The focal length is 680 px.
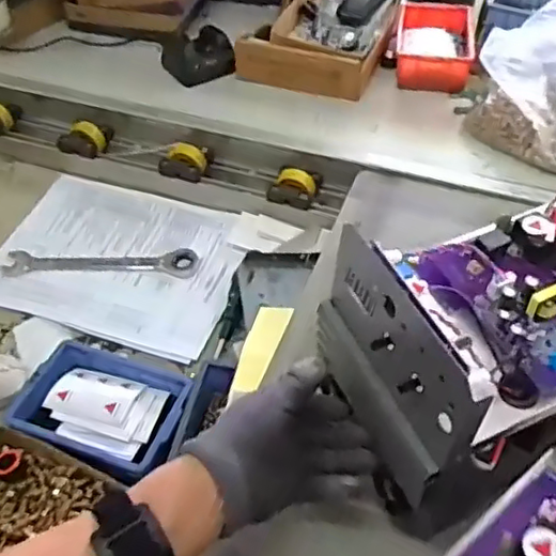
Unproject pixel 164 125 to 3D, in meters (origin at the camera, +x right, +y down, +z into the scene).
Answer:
(-0.145, -0.195, 0.864)

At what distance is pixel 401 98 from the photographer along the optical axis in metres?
0.844

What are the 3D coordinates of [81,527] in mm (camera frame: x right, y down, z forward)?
(-108, 137, 387)

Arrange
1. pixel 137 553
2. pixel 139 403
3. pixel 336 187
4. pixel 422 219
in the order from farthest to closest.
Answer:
1. pixel 336 187
2. pixel 422 219
3. pixel 139 403
4. pixel 137 553

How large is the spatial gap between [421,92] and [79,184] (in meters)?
0.444

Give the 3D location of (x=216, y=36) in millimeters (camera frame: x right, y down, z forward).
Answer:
(-80, -314, 870)

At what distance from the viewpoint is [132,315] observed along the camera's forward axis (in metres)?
0.745

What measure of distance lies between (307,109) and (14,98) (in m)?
0.391

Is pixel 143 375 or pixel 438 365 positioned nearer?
pixel 438 365

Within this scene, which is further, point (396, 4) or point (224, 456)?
point (396, 4)

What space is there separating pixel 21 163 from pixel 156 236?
0.224m

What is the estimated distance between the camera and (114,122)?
877mm

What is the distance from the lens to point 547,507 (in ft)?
1.179

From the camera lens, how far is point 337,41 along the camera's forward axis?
89.3 centimetres

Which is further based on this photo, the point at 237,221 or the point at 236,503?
the point at 237,221

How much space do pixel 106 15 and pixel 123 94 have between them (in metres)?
0.126

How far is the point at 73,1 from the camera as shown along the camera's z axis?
922 mm

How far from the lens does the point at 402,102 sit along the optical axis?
0.842m

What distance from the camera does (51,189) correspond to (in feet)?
2.774

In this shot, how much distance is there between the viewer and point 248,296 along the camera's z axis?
0.707 meters

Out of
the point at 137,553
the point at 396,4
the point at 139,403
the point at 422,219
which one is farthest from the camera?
the point at 396,4

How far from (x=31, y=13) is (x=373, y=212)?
0.616 metres

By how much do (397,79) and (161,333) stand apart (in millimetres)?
439
